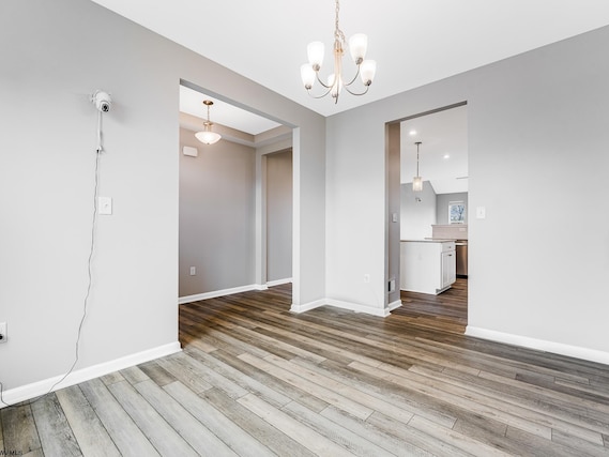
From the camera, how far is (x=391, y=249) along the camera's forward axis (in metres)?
3.92

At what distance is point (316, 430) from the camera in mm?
1493

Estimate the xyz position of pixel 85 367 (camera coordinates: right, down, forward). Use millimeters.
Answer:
(-1494, 945, 1960)

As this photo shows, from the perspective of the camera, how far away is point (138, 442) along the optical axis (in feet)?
4.55

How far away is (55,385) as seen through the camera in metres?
1.82

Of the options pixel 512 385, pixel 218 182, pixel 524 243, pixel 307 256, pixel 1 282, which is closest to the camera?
pixel 1 282

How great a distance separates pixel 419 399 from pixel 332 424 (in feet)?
1.93

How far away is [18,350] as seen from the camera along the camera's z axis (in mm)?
1709

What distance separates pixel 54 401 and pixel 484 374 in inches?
109

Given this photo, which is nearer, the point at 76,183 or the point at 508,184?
the point at 76,183

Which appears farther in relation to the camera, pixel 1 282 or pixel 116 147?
pixel 116 147

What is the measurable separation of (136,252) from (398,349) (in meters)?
2.28

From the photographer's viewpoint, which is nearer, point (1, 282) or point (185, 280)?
point (1, 282)

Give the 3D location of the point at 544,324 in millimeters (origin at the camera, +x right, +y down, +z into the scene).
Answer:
(2034, 820, 2586)

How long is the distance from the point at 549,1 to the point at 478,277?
220cm

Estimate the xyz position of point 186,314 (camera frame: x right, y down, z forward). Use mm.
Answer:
(-1448, 1047, 3571)

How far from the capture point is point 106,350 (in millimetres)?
2066

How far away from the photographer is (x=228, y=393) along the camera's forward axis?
1.82 m

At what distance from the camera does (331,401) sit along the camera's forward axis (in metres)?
1.75

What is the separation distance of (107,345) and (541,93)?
4004 mm

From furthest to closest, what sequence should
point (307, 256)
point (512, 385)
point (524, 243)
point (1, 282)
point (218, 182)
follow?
point (218, 182) → point (307, 256) → point (524, 243) → point (512, 385) → point (1, 282)

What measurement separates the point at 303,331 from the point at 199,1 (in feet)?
9.44

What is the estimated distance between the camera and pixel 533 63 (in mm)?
2635
